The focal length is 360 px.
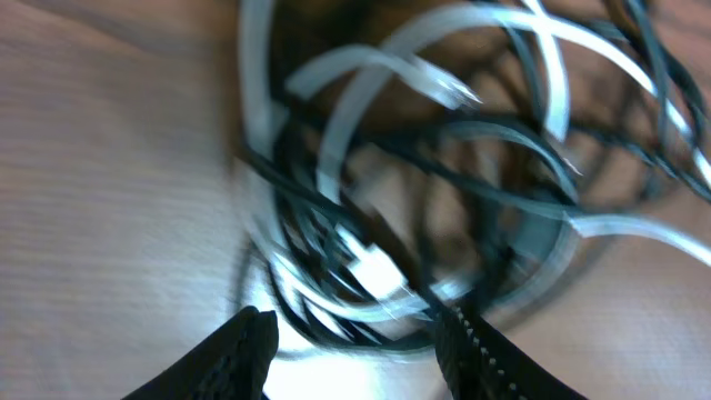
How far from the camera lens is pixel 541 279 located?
16.3 cm

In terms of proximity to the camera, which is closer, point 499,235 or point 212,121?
point 212,121

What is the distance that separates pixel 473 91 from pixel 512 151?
2.9 cm

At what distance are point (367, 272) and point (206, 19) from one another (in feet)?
0.335

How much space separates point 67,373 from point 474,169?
17.5 cm

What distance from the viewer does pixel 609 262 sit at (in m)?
0.167

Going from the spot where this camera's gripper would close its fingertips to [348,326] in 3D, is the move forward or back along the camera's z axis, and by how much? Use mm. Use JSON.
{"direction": "forward", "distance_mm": 49}

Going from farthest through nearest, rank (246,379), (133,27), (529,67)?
(529,67) > (133,27) > (246,379)

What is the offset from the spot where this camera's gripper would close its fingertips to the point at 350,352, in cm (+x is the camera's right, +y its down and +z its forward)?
(-0.2, 3.1, 5.8)

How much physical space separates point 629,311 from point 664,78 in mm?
110

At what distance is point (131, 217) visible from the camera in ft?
0.413

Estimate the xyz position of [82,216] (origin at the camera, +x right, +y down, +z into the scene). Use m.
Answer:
(-0.095, 0.005, 0.123)

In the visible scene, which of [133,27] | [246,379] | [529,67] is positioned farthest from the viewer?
[529,67]

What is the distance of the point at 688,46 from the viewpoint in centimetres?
14.5

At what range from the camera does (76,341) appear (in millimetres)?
134

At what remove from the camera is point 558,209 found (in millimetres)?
151

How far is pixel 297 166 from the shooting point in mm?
125

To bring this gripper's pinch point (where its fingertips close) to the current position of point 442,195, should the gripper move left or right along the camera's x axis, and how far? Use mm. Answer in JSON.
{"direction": "right", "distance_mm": 34}

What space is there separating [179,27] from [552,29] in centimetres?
13.1

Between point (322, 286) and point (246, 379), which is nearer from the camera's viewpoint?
point (246, 379)

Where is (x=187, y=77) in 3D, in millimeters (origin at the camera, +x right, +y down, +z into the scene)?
(-56, -40, 117)

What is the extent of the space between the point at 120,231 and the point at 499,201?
142 millimetres

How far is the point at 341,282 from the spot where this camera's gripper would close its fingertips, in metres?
0.042

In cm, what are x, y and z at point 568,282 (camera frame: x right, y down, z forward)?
(9.7, 3.8, 16.6)

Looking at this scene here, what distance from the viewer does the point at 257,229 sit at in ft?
0.440

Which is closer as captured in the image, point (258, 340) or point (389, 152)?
point (258, 340)

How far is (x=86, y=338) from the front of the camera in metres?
0.135
